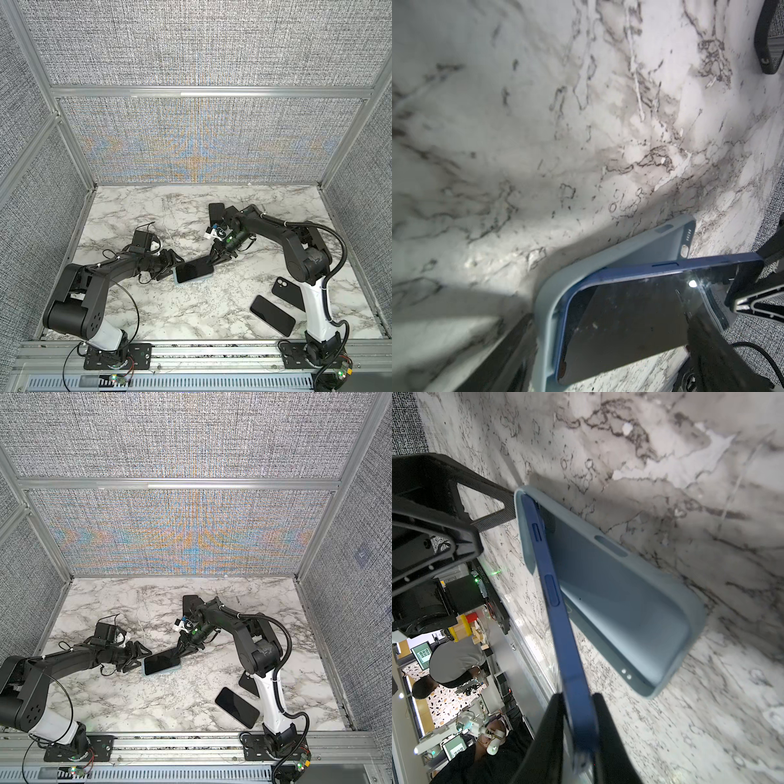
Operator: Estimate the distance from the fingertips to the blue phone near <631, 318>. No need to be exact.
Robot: 4 centimeters
